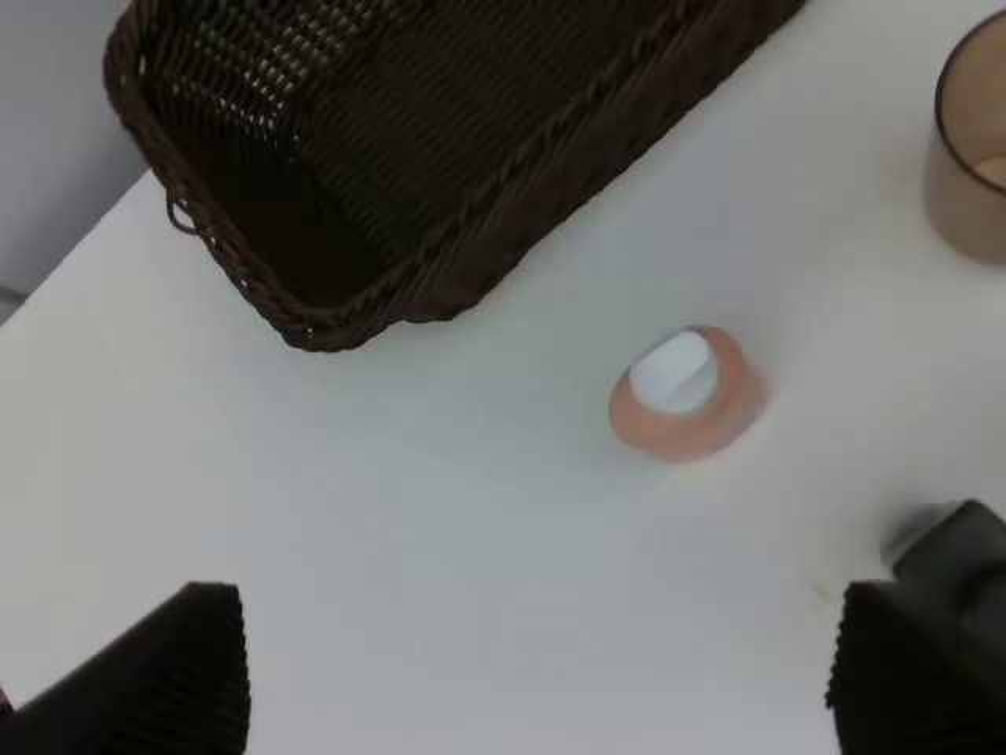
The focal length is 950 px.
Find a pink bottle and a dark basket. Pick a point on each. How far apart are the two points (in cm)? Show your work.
Pink bottle: pixel (687, 395), depth: about 32.2 cm
Dark basket: pixel (363, 315), depth: about 36.6 cm
Offset in the image plane: about 11.9 cm
Depth offset = 36.6 - 32.2 = 4.4 cm
Straight-line distance = sqrt(offset in the image plane^2 + depth offset^2) = sqrt(11.9^2 + 4.4^2) = 12.7 cm
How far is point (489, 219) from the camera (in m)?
0.366
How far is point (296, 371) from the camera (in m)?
0.482
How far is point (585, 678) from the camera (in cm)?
40.8
